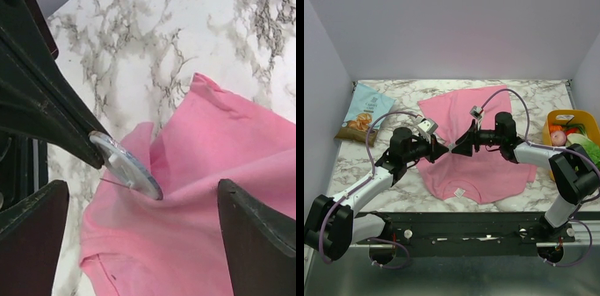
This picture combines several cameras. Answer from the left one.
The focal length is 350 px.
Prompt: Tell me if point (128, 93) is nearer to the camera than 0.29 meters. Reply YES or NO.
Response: NO

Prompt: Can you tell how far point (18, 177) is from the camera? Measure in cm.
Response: 45.1 centimeters

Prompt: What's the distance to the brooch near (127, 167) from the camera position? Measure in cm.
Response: 14.4 centimeters

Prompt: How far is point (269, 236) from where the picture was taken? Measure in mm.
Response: 83 millimeters

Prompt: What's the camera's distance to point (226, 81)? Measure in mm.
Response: 332 millimeters

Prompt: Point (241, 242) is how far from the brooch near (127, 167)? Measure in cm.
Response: 5.7 centimeters

